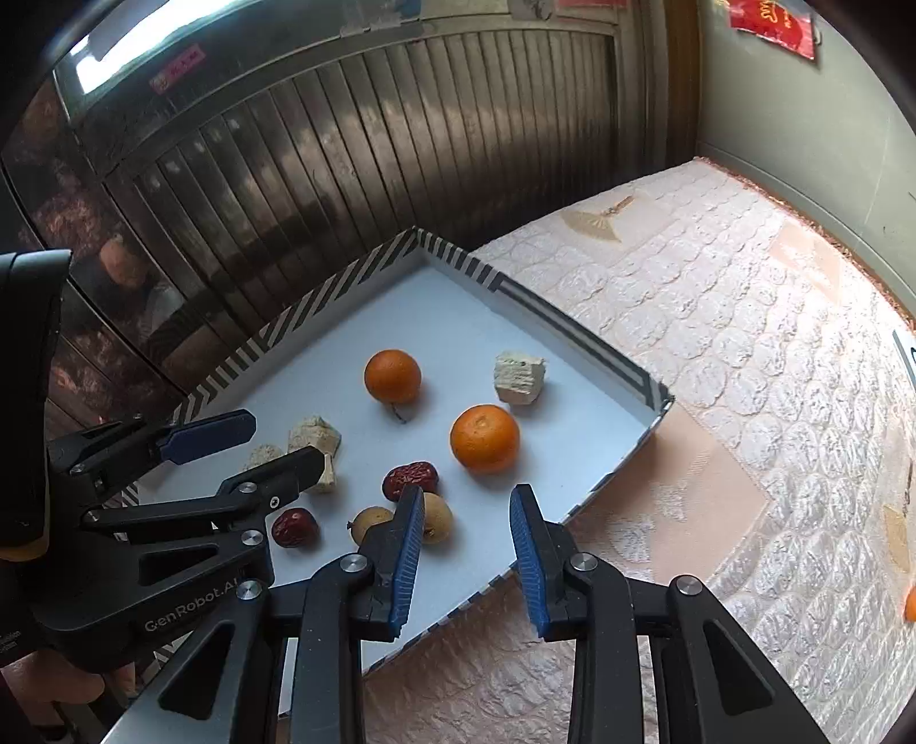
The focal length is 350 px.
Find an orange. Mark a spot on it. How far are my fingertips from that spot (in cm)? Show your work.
Where the fingertips would meet: pixel (463, 503), depth ≈ 12.9 cm
Orange: pixel (485, 438), depth ≈ 16.1 cm
Ahead = object depth − fingertip depth = 16.1 − 12.9 = 3.2 cm
Right of the fingertips ≈ 1.0 cm
Down from the fingertips ≈ -2.2 cm
Straight-line distance = √(ahead² + right² + down²) = √(3.2² + 1.0² + (-2.2)²) = 4.0 cm
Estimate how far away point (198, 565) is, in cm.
6.7
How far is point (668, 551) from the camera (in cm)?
14.1
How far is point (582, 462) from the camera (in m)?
0.173
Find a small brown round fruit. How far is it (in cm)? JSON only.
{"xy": [354, 528], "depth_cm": 15.9}
